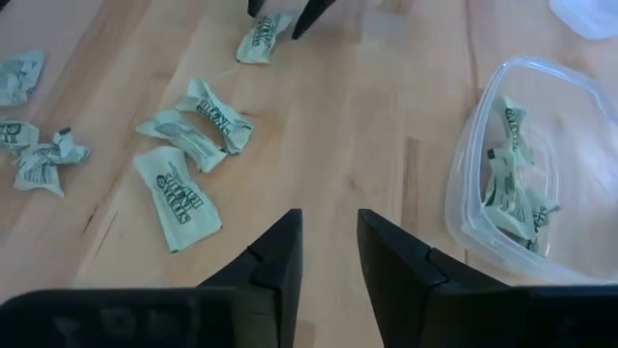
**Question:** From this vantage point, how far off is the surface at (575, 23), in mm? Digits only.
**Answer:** 309

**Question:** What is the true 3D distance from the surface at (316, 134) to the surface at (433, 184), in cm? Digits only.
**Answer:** 8.8

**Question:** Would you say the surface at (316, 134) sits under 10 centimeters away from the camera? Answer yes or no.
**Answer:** no

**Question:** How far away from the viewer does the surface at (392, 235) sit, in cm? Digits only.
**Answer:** 8.4

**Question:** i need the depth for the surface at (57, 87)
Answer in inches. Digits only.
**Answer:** 8.4

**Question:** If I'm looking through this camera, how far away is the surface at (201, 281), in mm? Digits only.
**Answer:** 174

